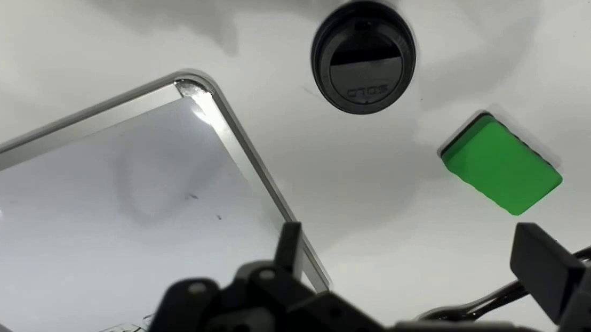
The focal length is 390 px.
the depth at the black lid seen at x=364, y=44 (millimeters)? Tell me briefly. The black lid seen at x=364, y=44 sits 275 millimeters from the camera.
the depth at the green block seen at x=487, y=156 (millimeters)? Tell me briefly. The green block seen at x=487, y=156 sits 331 millimeters from the camera.
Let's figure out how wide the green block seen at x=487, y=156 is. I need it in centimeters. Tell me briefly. Measured across, the green block seen at x=487, y=156 comes to 5.4 centimeters.
